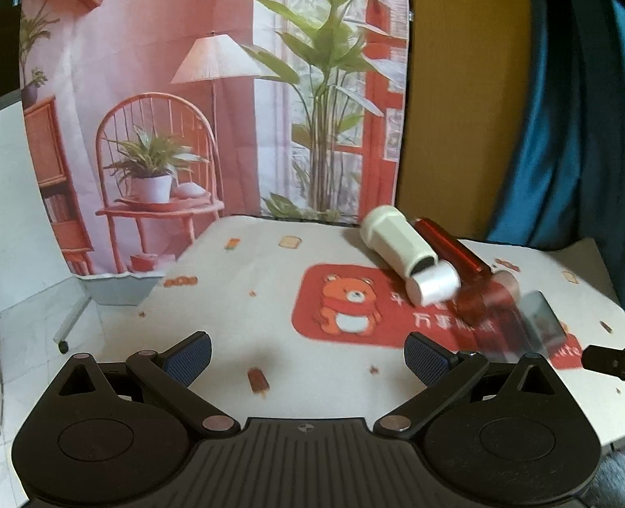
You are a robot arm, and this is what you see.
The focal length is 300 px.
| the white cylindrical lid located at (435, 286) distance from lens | 419 mm. |
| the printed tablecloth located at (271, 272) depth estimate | 509 mm. |
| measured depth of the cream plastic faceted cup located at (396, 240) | 484 mm. |
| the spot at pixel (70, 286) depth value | 1162 mm. |
